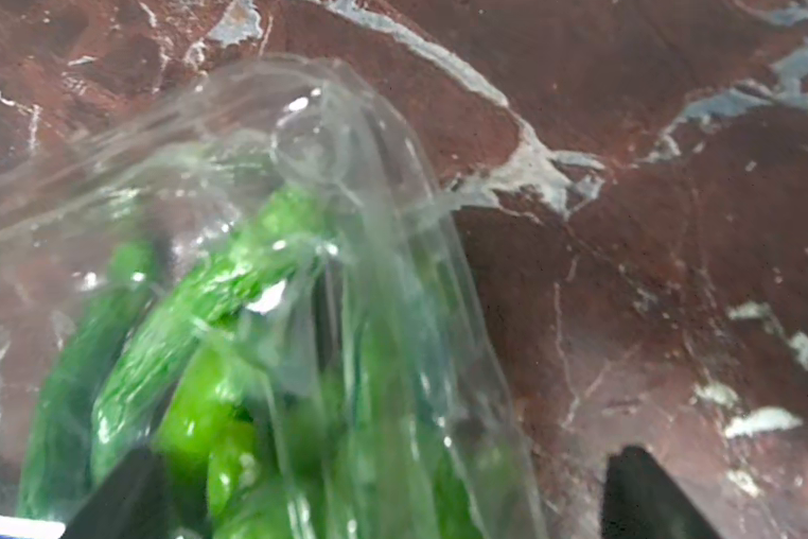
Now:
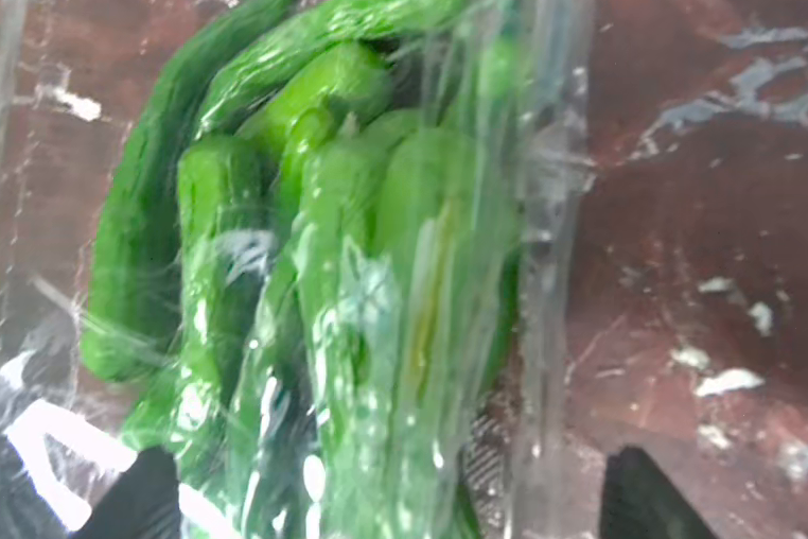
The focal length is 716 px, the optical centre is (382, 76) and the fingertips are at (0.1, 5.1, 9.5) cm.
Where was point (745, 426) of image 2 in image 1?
[780, 471]
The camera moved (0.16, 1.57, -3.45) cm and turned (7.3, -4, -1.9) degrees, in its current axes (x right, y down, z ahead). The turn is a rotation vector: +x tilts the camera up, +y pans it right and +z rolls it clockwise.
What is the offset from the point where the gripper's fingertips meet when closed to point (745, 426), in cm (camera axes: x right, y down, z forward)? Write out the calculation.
Match in image 1: (780, 471)
Lens distortion: small
Corrected for the turn = (780, 471) rotated by (-7.3, 4, 1.9) degrees = (871, 638)
Parallax in y = 638 − 426 = 212 px
Pixels from centre = 638 − 76 = 562 px
Depth = (focal length × move down − pixels from centre × move ahead) ÷ parallax = (716 × 1.57 − 562 × (-3.45)) ÷ 212 = (1124.12 − (-1938.9)) ÷ 212 = 3063.02 ÷ 212 = 14.4 cm
Right of the camera ≈ 7.3 cm
Down from the camera ≈ 6.6 cm
From the fingertips = (right, down, depth) − fingertips = (7.3, 6.6, 14.4) − (0.1, 5.1, 9.5) = (7.2, 1.5, 4.9) cm
Between the fingers? no
